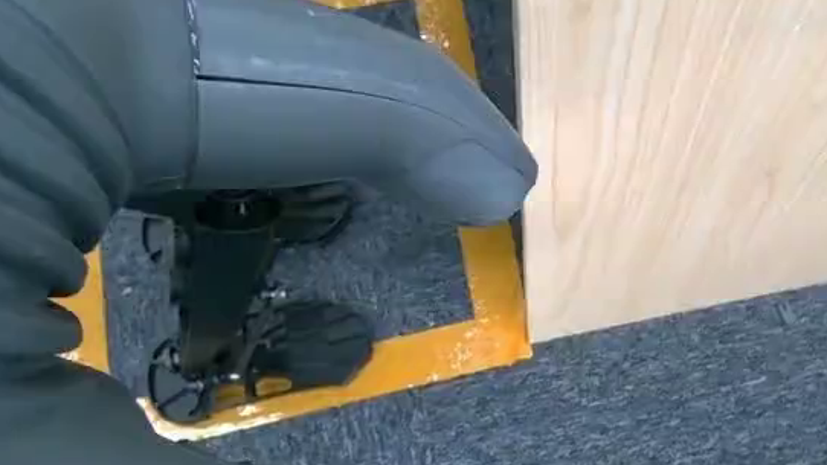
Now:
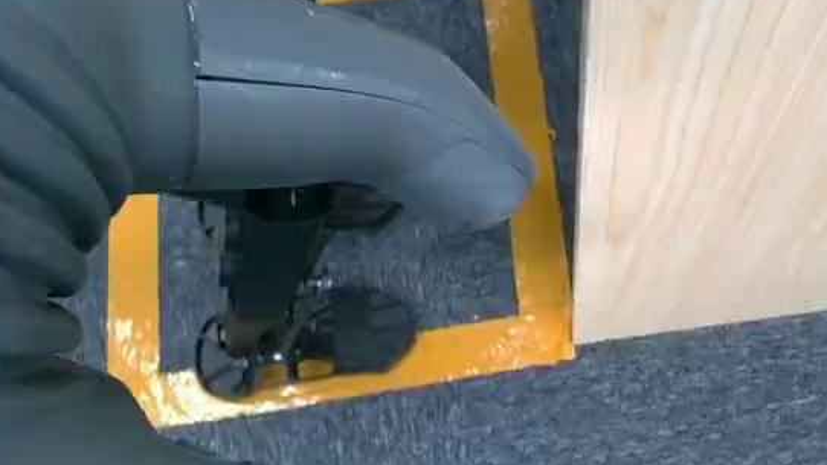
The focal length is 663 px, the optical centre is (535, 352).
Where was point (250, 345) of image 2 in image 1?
[205, 366]
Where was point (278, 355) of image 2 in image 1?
[234, 375]
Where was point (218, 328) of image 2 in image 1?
[171, 351]
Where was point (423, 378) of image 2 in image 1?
[383, 388]
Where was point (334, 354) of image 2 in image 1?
[291, 370]
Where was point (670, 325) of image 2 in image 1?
[622, 318]
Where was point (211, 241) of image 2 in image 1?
[157, 266]
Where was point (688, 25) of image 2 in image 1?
[612, 13]
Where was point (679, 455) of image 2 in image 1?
[641, 443]
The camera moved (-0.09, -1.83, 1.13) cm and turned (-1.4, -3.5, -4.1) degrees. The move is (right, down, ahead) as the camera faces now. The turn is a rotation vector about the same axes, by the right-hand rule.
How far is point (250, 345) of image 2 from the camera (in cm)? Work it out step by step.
Match in image 1: (205, 366)
Lens distortion: small
Without the rotation = (205, 366) rotated by (1.4, 3.5, 4.1) degrees = (254, 328)
Parallax in y = 328 - 345 = -17 px
Pixels from centre = 328 - 352 = -24 px
Depth = (focal length * move down - pixels from centre * move ahead) / parallax = (663 * (-1.83) - (-24) * 1.13) / (-17) = (-1213.29 - (-27.12)) / (-17) = -1186.17 / (-17) = 69.8 cm
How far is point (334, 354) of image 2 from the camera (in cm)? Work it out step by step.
Match in image 1: (291, 370)
Lens distortion: small
Without the rotation = (291, 370) rotated by (1.4, 3.5, 4.1) degrees = (336, 338)
Parallax in y = 338 - 354 = -16 px
Pixels from centre = 338 - 352 = -14 px
Depth = (focal length * move down - pixels from centre * move ahead) / parallax = (663 * (-1.83) - (-14) * 1.13) / (-16) = (-1213.29 - (-15.82)) / (-16) = -1197.47 / (-16) = 74.8 cm
